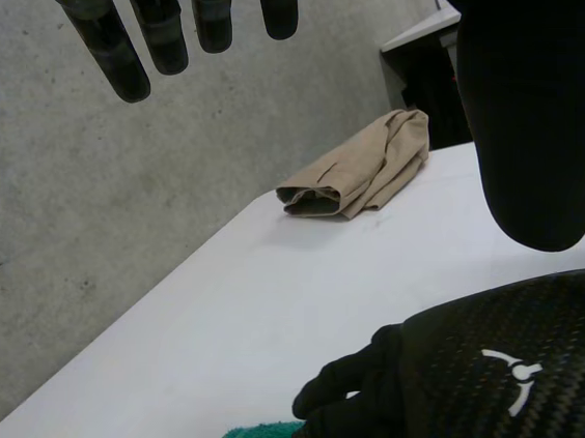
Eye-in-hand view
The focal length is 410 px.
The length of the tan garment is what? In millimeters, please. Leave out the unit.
245
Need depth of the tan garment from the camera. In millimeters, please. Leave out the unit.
580
